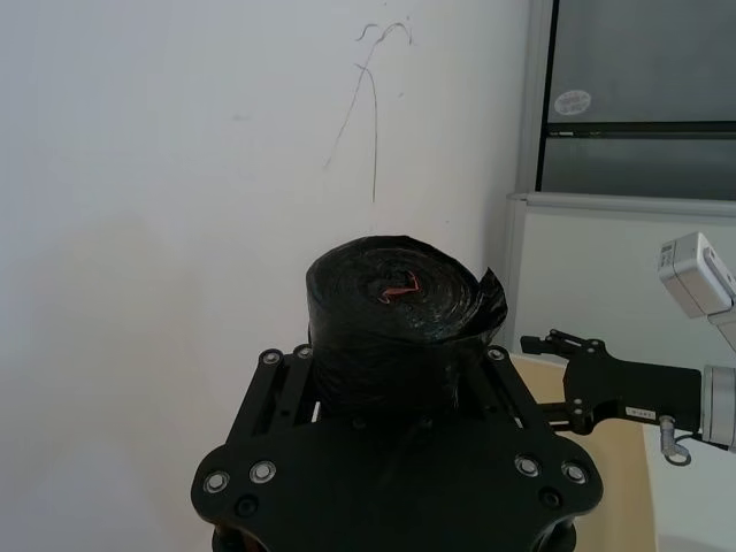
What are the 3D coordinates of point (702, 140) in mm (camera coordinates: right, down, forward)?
(893, -364, 1194)

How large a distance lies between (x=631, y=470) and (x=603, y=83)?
119.5 centimetres

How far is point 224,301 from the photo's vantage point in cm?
26.3

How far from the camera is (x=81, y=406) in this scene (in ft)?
0.616

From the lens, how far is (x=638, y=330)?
895 mm

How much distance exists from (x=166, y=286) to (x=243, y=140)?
0.294 ft

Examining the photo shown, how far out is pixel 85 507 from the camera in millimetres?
196

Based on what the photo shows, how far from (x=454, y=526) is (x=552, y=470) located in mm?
27

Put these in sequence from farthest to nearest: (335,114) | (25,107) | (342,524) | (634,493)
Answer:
(634,493) → (335,114) → (25,107) → (342,524)

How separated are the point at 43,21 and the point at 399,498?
0.599 feet

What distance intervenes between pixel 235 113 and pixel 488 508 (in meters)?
0.219

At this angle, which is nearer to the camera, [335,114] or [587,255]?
[335,114]

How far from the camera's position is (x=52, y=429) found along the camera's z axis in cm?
17.8

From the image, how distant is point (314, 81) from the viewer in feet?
0.975

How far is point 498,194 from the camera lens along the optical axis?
1.072 meters

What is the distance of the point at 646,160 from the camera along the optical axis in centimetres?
126.6

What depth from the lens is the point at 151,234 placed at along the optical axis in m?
0.206

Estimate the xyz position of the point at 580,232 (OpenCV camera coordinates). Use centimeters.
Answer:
(42.8, -8.9, 90.4)

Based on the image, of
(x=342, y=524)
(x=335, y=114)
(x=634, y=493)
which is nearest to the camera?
(x=342, y=524)

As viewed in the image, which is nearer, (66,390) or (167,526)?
(66,390)

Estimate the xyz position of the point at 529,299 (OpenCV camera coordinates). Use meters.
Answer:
(0.352, 0.048, 0.978)

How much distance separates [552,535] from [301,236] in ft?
0.858

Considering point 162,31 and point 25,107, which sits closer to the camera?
point 25,107
